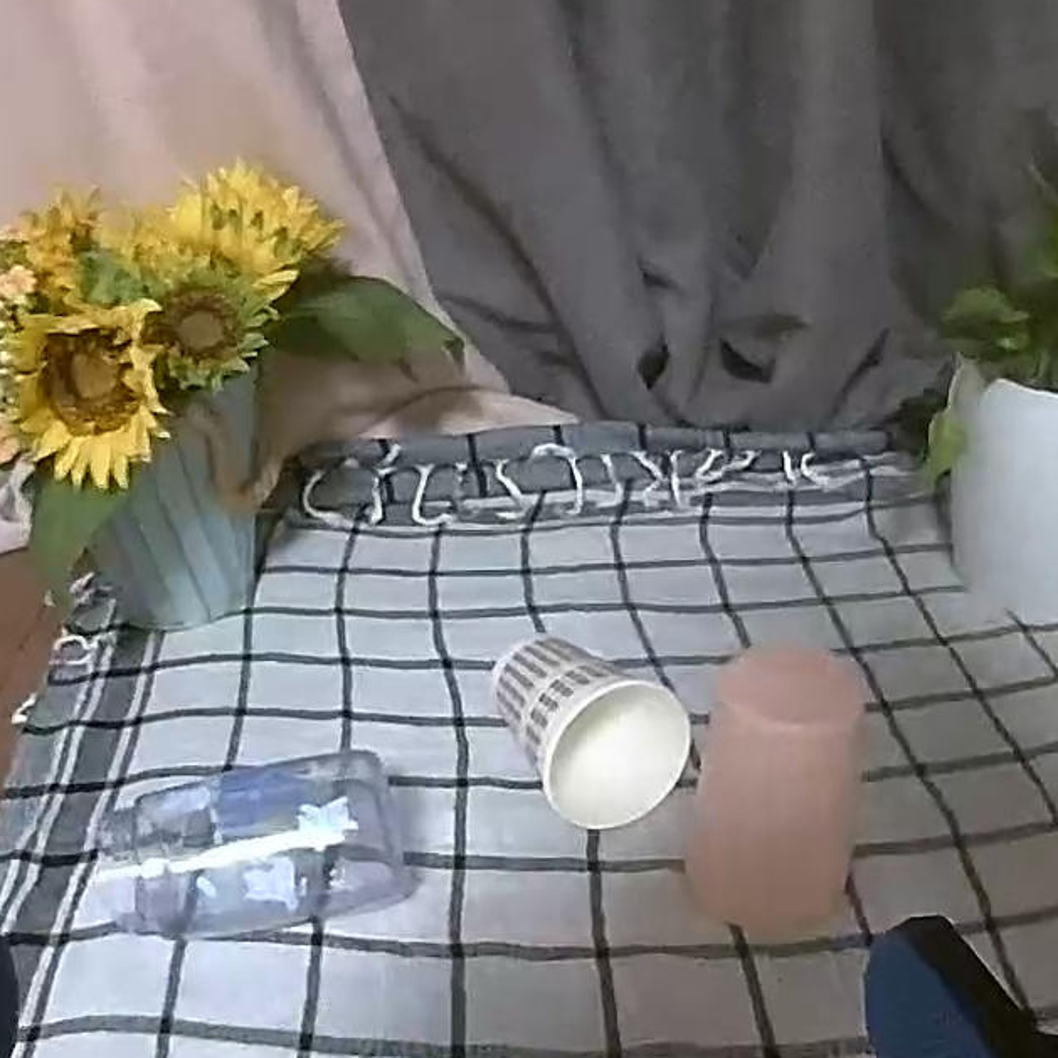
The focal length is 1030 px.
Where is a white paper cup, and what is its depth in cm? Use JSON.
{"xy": [606, 739], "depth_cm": 45.9}
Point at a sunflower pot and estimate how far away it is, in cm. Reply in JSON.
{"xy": [177, 549], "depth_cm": 60.9}
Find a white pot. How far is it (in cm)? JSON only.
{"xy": [1045, 488], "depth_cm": 52.0}
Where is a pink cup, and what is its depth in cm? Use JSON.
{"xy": [784, 747], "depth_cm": 36.4}
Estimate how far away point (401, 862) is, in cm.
42.7
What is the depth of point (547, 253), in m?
0.648
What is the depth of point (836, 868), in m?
0.399
